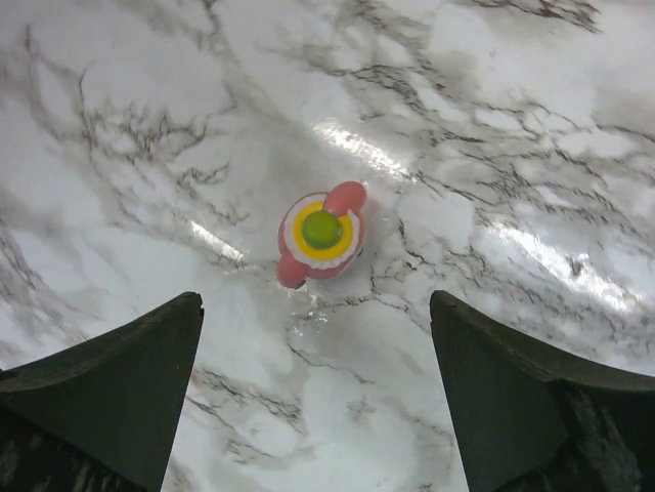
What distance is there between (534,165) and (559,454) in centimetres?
17.4

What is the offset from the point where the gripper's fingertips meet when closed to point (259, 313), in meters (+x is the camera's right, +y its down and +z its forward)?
(-0.037, 0.020, 0.095)

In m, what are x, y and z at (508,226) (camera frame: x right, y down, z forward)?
(0.094, -0.012, 0.211)

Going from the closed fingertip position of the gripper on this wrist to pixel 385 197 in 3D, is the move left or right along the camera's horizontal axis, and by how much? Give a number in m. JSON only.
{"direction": "right", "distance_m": 0.037}

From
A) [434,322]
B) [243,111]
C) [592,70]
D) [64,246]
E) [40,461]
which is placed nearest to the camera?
[40,461]

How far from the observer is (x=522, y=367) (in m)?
0.079

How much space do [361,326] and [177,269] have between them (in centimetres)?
12.1

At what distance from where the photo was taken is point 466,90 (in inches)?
8.30

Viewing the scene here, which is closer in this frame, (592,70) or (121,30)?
(592,70)

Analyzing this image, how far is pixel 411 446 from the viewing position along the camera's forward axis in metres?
0.231

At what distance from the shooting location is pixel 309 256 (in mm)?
174

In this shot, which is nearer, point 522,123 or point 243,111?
point 522,123

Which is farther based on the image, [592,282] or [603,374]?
[592,282]

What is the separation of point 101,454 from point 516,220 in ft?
0.662

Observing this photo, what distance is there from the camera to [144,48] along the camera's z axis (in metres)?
0.247

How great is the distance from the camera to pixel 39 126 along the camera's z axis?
26.7 centimetres

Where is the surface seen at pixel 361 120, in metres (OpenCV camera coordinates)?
(0.018, -0.071, 0.223)

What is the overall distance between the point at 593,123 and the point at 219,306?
0.752ft

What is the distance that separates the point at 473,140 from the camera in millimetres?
212

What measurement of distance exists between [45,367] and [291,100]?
7.41 inches

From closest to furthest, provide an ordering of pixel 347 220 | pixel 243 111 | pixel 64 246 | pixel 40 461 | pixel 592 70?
pixel 40 461 < pixel 347 220 < pixel 592 70 < pixel 243 111 < pixel 64 246

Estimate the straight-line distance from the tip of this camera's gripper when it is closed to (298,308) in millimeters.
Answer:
92

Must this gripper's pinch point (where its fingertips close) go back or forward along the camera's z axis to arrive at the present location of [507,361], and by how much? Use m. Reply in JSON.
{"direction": "back", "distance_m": 0.065}

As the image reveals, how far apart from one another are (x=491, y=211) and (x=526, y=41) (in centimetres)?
8.8

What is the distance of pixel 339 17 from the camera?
222mm

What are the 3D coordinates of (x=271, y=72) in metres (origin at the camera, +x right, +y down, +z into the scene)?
(-0.034, -0.102, 0.232)

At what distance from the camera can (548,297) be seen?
0.688 ft
